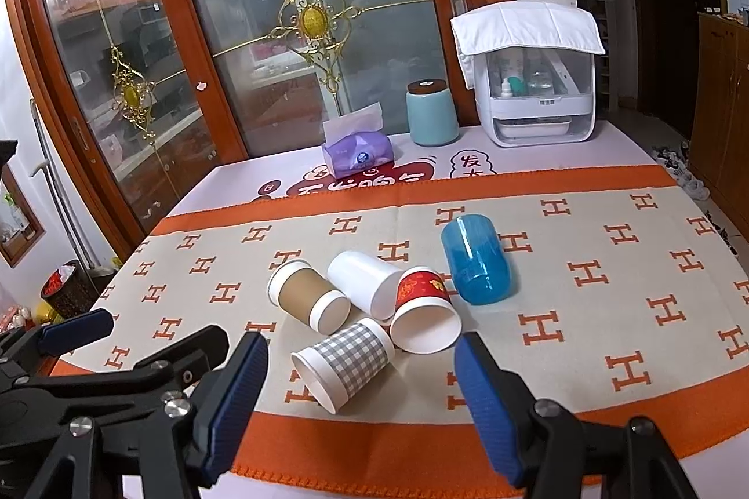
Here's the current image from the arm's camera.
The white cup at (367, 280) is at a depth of 39.5 cm.
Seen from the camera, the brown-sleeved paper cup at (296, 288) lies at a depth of 40.4 cm.
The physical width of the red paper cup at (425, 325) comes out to 6.6 cm.
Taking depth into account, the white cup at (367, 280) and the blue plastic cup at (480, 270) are 12.5 cm apart.
